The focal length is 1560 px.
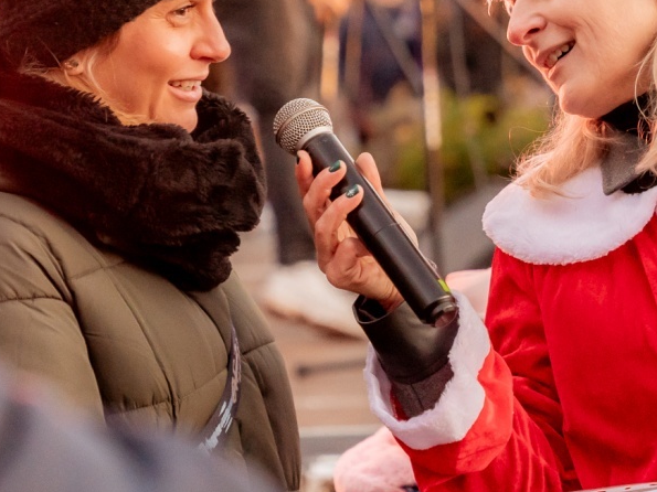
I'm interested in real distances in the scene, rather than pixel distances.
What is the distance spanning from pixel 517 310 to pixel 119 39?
745 millimetres

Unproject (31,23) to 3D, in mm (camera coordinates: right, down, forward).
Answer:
(-417, -313, 2193)

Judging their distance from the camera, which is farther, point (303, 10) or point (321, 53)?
point (321, 53)

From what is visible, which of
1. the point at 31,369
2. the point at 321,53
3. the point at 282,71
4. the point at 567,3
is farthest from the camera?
the point at 321,53

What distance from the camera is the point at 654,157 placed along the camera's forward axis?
2226 millimetres

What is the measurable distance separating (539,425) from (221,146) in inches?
25.3

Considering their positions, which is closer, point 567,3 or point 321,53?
point 567,3

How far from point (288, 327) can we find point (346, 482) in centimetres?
409

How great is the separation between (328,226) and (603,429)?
57 centimetres

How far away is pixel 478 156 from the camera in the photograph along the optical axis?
9.86m

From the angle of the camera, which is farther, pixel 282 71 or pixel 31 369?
pixel 282 71

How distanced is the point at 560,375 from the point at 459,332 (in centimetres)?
23

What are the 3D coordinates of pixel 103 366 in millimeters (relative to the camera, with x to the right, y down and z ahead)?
(-293, 157, 2059)

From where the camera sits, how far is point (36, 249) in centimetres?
204

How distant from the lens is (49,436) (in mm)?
750

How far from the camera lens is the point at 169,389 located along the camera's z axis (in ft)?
6.90

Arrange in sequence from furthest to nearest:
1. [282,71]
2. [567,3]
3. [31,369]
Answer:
[282,71] → [567,3] → [31,369]

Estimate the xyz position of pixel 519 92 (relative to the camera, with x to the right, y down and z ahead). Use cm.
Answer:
(175, -141, 1417)

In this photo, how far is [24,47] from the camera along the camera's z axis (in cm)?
222

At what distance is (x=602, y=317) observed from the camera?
2.26 m

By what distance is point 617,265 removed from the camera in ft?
7.46

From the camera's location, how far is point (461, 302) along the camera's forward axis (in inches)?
86.1

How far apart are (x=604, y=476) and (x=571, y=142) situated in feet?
1.74
